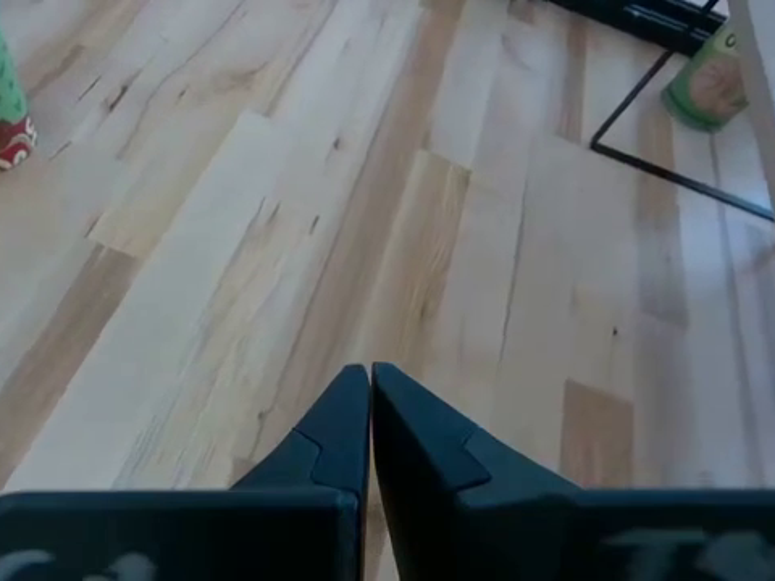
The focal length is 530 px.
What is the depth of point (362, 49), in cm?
45.2
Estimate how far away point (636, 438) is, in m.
0.32
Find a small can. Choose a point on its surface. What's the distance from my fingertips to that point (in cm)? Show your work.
Where the fingertips would meet: pixel (368, 387), depth: about 11.0 cm
Small can: pixel (704, 94), depth: about 47.9 cm
Forward = object depth - fingertip depth = 47.9 - 11.0 = 36.9 cm
Right of the fingertips: about 34.7 cm
Down from the fingertips: about -20.6 cm
Straight-line distance = sqrt(forward^2 + right^2 + down^2) = sqrt(36.9^2 + 34.7^2 + (-20.6)^2) = 54.7 cm
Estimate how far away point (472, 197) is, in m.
0.39
